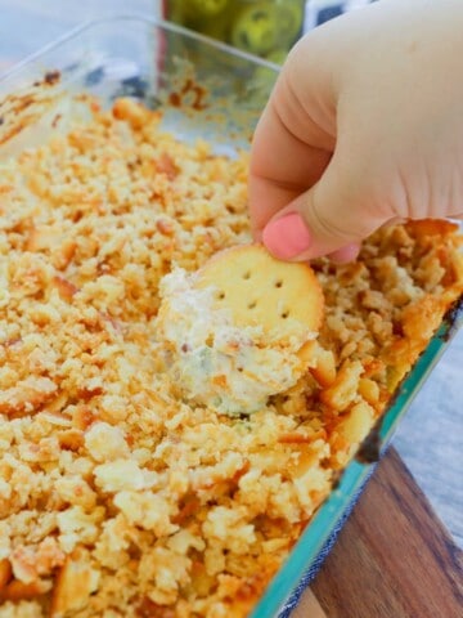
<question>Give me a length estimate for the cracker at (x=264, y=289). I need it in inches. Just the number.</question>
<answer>1.7</answer>
